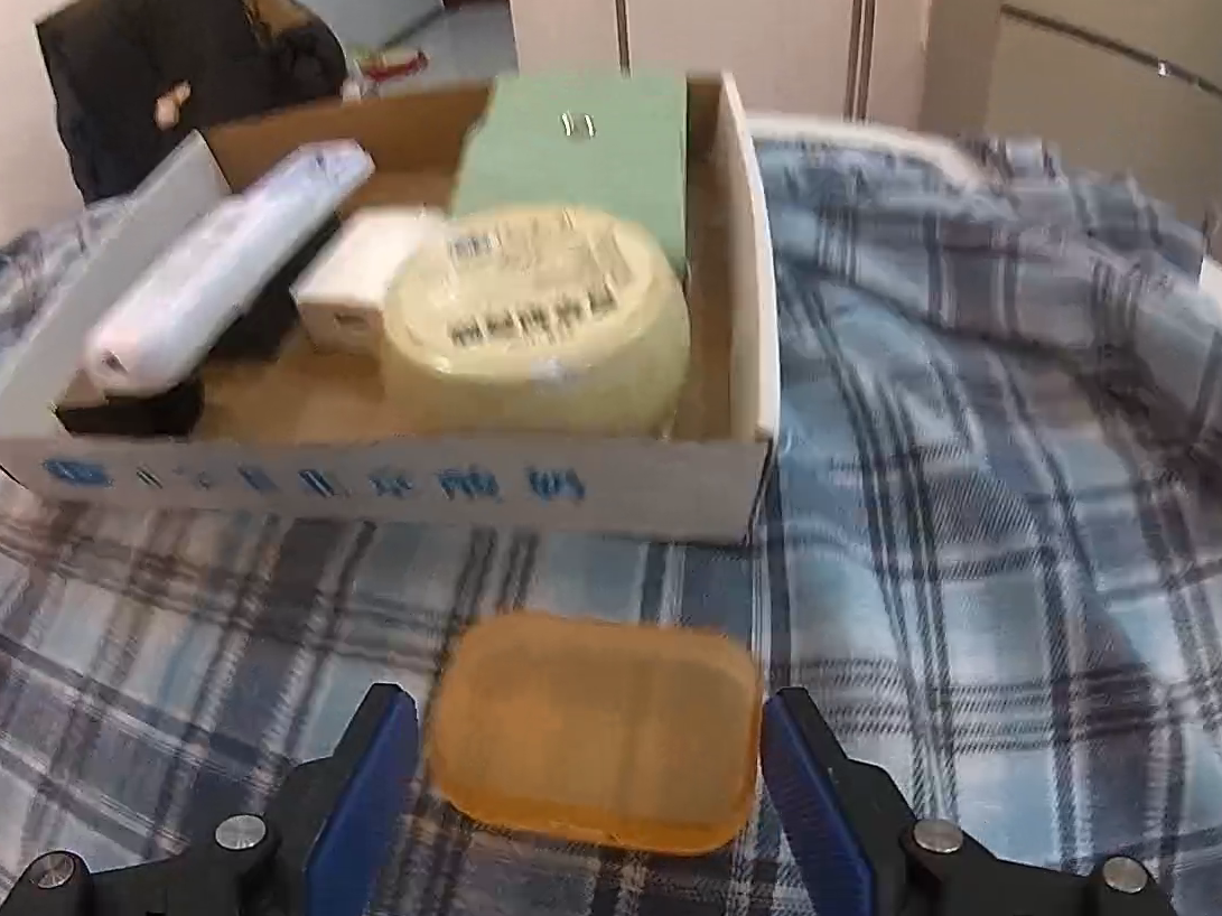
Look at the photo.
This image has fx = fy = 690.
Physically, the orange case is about six centimetres in length.
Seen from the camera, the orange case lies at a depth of eleven centimetres.
